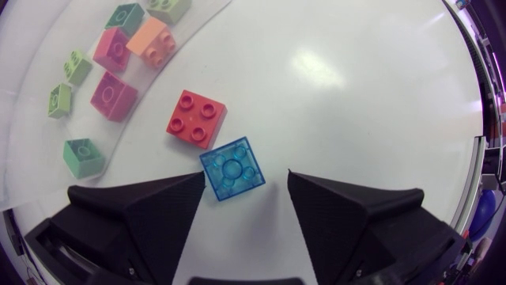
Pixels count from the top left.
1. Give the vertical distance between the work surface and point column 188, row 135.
Approximately 19 millimeters.
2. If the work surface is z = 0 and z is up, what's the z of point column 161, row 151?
Approximately 0 millimeters.
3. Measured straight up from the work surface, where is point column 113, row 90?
Approximately 24 millimeters.
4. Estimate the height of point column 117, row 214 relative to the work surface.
Approximately 89 millimeters.
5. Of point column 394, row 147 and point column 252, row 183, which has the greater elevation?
Point column 252, row 183.
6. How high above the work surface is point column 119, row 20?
Approximately 24 millimeters.
